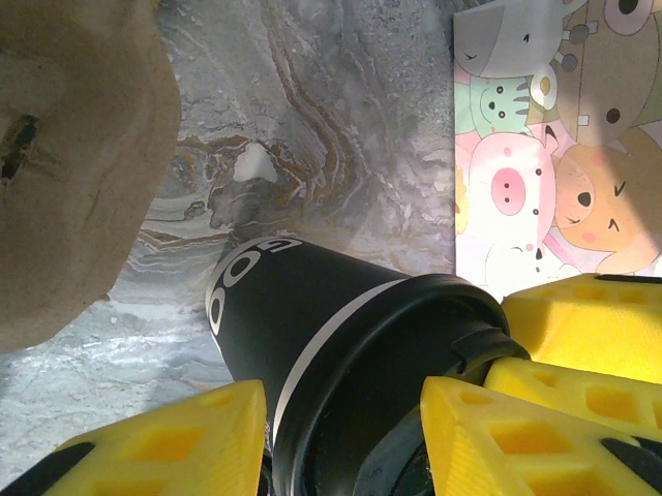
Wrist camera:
The in-plane displacement between the gripper axis and the cartoon-animal paper bag located at (560, 82) amounts to 0.101 m right and 0.061 m up.
To be level with the cartoon-animal paper bag located at (560, 82), the gripper must still advance 0.133 m.
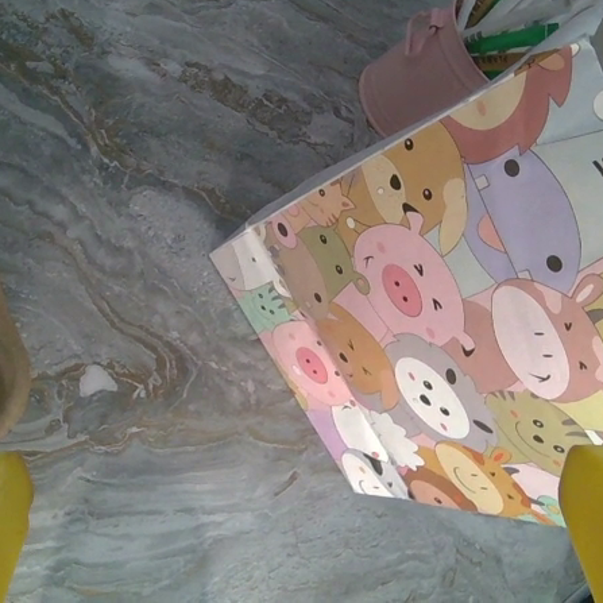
The in-plane displacement between the gripper axis and the pink bucket located at (426, 73) amounts to 0.113 m right and 0.037 m up.
To be level with the pink bucket located at (426, 73), the gripper must still advance 0.407 m.
